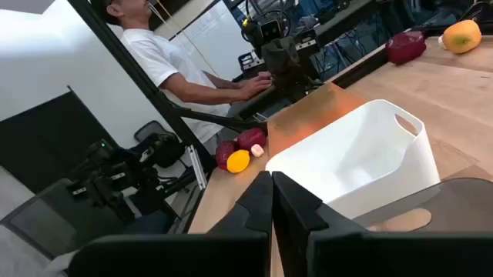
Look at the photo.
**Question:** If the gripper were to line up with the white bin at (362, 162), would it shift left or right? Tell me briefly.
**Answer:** Right!

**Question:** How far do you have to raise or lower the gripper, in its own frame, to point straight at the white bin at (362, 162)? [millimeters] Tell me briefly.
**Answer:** It's 115 mm down in the gripper's frame.

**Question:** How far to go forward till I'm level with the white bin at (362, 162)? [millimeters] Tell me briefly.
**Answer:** I'd say 257 mm.

